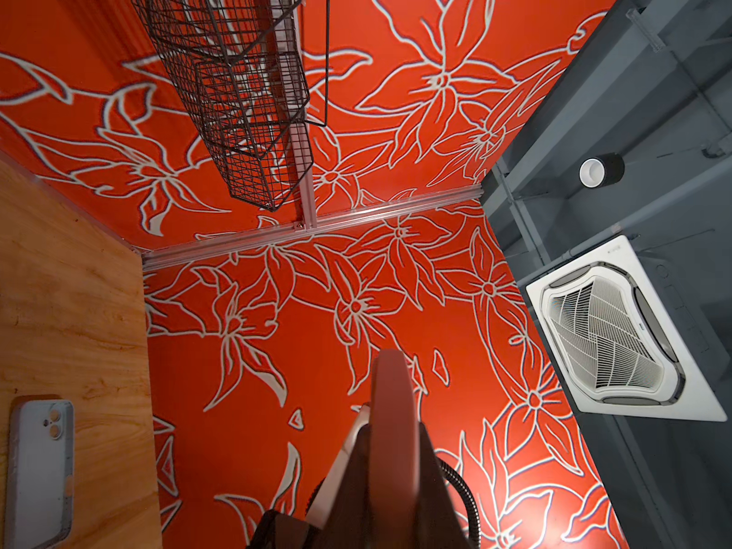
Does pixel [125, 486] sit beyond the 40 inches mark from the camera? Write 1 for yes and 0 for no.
0

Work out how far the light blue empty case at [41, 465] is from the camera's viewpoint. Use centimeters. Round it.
It's about 39 centimeters away.

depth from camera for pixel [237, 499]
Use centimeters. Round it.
About 68 centimeters from the camera.

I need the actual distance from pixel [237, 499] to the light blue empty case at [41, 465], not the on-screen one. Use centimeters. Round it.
Best guess: 39 centimeters.

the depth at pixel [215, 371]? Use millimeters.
Approximately 749 millimeters.

